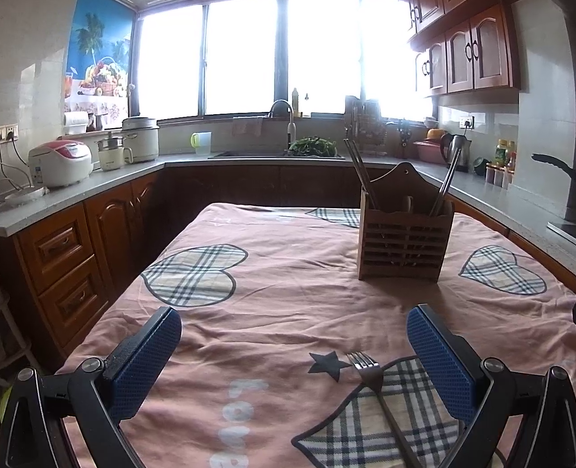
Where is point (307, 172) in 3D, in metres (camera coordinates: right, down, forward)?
(0.109, -0.337, 1.497)

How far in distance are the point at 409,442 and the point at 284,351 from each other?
16.3 cm

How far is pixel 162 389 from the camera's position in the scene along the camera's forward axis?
0.222 meters

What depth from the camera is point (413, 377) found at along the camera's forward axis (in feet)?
0.784

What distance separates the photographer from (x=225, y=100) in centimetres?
207.1

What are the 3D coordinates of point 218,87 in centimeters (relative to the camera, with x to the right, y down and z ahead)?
(-58.3, -122.4, 203.3)

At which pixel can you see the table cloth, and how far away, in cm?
(269,292), 38.9 cm

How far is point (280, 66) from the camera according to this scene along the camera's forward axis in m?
1.935

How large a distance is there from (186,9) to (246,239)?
2.468 m

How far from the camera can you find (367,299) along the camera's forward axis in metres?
0.379

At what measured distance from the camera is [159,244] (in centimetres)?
153.5

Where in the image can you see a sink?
(252, 154)

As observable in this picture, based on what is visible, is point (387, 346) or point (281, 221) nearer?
point (387, 346)

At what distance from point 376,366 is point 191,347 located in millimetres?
205

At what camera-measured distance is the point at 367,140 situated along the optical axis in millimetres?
1759

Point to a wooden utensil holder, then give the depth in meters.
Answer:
(404, 242), 0.400 meters

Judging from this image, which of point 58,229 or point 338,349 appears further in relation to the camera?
point 58,229

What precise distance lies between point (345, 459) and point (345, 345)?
0.466ft

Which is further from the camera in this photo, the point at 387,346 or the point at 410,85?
the point at 410,85

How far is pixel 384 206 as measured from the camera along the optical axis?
44.1cm
